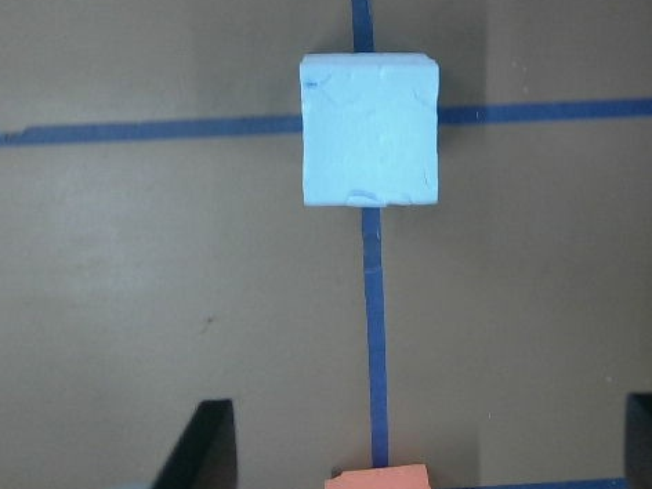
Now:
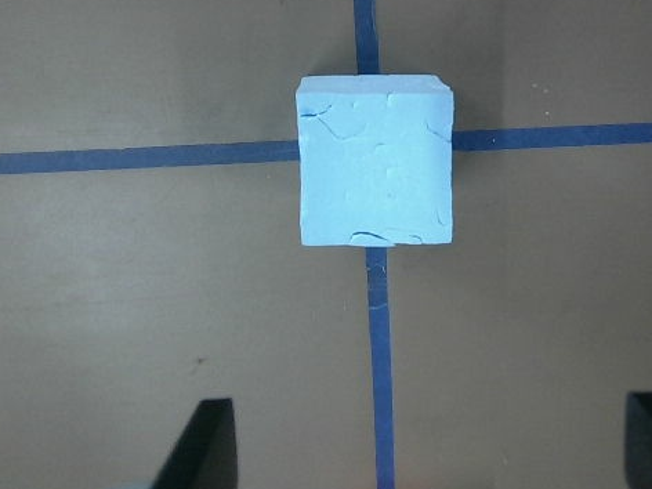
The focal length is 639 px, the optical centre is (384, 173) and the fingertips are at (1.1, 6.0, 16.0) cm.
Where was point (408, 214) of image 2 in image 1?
[398, 176]
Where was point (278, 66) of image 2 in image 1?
[283, 46]
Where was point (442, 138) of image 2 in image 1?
[429, 107]
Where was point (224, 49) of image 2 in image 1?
[234, 30]
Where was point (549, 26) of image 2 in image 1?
[527, 10]
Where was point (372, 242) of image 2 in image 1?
[367, 203]
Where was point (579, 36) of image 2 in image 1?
[554, 19]
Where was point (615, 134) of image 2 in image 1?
[587, 109]
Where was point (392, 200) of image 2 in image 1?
[384, 163]
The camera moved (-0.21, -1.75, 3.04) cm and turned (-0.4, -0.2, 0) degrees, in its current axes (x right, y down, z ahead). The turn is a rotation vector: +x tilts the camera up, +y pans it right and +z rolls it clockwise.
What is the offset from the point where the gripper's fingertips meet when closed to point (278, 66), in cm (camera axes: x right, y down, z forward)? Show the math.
In image 1: (283, 46)
Lens distortion: small
Without the rotation = (283, 46) rotated by (0.4, 0.2, 0) degrees = (285, 41)
Disparity in y = 41 - 66 = -25 px
Pixels from centre = 41 - 173 = -132 px
Depth = (focal length * move down - pixels from centre * move ahead) / disparity = (639 * (-1.75) - (-132) * 3.04) / (-25) = (-1118.25 - (-401.28)) / (-25) = -716.97 / (-25) = 28.7 cm
Right of the camera = (x - centre x) * depth / focal length = (278 - 384) * 28.7 / 639 = -4.8 cm
Down from the camera = (y - centre y) * depth / focal length = (66 - 173) * 28.7 / 639 = -4.8 cm
From the fingertips = (right, down, depth) - fingertips = (-4.8, -4.8, 28.7) - (1.1, 6.0, 16.0) = (-5.9, -10.8, 12.7) cm
Is that point where the fingertips would close? no
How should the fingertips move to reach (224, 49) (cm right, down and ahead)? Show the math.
In image 1: (234, 30)
Lens distortion: small
Without the rotation = (234, 30) rotated by (0.4, 0.2, 0) degrees = (236, 25)
Disparity in y = 25 - 49 = -24 px
Pixels from centre = 25 - 173 = -148 px
Depth = (focal length * move down - pixels from centre * move ahead) / disparity = (639 * (-1.75) - (-148) * 3.04) / (-24) = (-1118.25 - (-449.92)) / (-24) = -668.33 / (-24) = 27.8 cm
Right of the camera = (x - centre x) * depth / focal length = (224 - 384) * 27.8 / 639 = -7.0 cm
Down from the camera = (y - centre y) * depth / focal length = (49 - 173) * 27.8 / 639 = -5.4 cm
From the fingertips = (right, down, depth) - fingertips = (-7.0, -5.4, 27.8) - (1.1, 6.0, 16.0) = (-8.1, -11.4, 11.8) cm
Is that point where the fingertips would close? no
